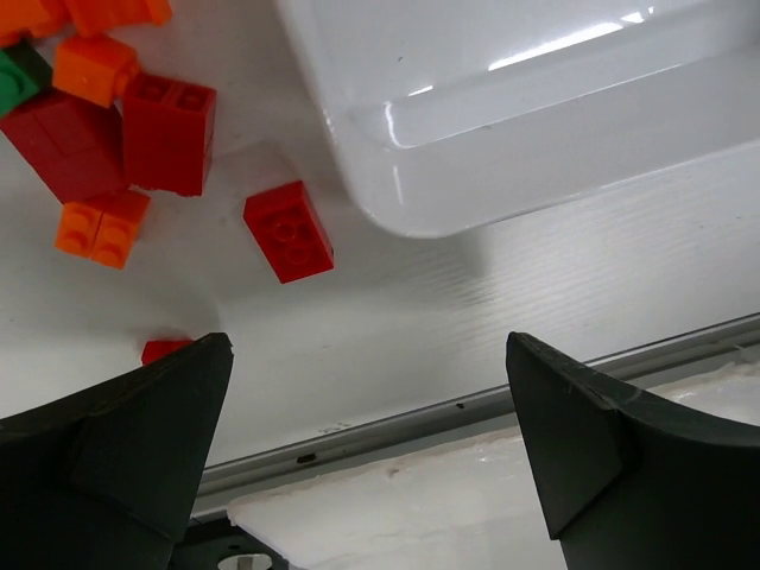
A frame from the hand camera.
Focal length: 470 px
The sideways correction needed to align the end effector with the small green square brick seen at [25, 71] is 2.5 in left.
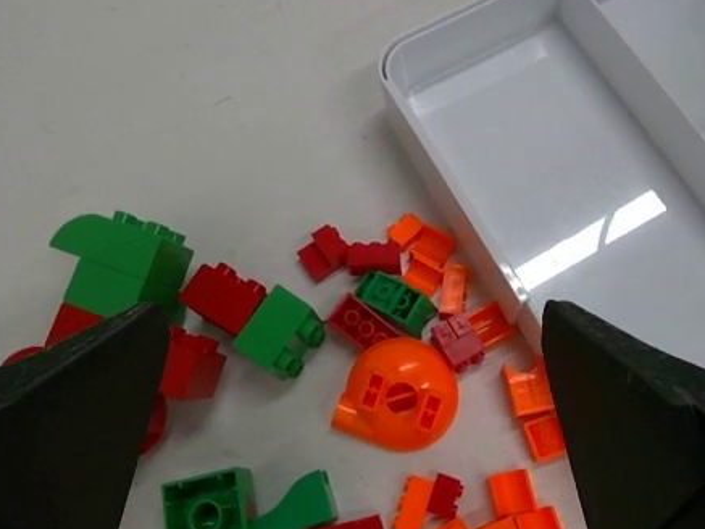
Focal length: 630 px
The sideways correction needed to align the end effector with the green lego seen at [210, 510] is 2.3 in left.
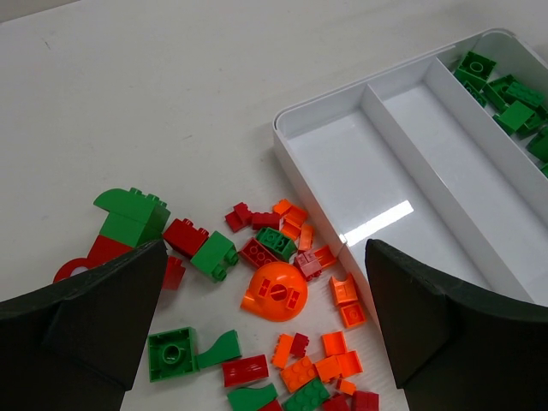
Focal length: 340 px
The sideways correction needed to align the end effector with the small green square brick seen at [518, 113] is 9.0 in right.
